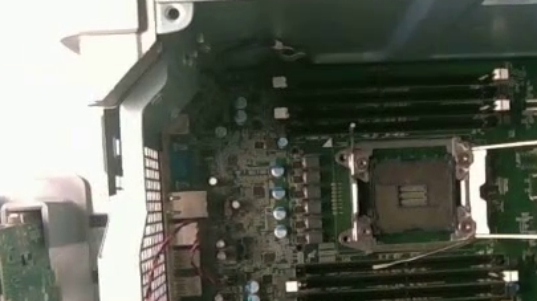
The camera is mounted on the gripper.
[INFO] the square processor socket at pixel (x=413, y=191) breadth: 6 cm
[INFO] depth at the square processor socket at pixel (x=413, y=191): 36 cm
